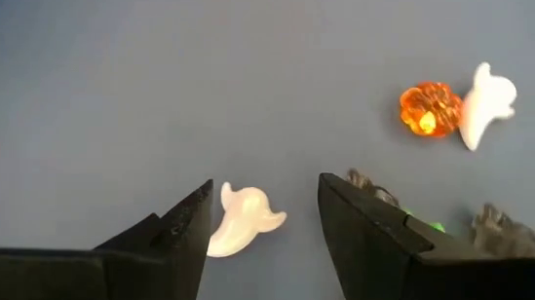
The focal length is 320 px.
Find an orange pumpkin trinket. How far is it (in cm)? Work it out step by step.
Pixel: (430, 109)
Endpoints: (430, 82), (430, 135)
Span in pixels = 135 − 82 = 53 px
Actual span ≈ 2.3 cm
Depth = focal length × actual span / span in pixels = 320 × 2.3 / 53 = 13.9 cm
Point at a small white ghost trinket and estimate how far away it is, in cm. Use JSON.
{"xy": [245, 220], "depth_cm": 11.8}
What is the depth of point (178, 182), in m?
0.126
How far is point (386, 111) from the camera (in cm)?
13.8
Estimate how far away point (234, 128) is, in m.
0.133
